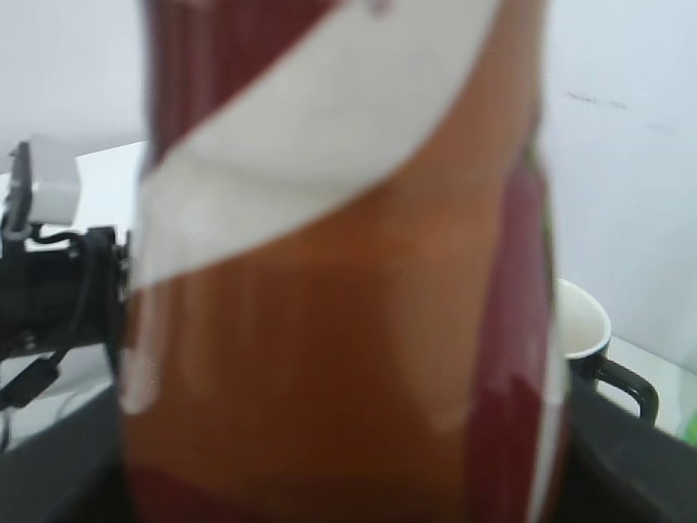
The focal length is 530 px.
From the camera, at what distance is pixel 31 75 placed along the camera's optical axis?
2.017 feet

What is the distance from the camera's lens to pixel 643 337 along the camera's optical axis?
0.47 meters

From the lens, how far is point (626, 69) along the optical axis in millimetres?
463

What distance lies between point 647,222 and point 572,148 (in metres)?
0.09

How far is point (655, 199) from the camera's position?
46.2 centimetres

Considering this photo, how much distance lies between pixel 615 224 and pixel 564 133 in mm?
96

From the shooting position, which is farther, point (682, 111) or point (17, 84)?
point (17, 84)

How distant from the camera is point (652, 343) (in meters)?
0.46

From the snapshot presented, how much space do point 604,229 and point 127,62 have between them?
578mm

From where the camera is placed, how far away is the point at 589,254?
0.49 m

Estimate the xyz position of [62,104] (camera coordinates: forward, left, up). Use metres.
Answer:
(0.645, 0.345, 0.165)

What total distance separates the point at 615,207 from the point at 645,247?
0.04m

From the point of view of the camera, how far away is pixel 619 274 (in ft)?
1.57

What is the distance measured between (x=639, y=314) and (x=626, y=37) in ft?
0.78

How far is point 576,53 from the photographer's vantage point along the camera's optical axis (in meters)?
0.48

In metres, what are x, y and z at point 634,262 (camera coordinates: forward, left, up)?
(0.471, -0.248, -0.018)

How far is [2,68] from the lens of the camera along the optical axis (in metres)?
0.60

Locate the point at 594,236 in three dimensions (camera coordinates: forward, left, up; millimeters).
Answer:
(492, -222, 4)

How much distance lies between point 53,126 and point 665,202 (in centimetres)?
66.0
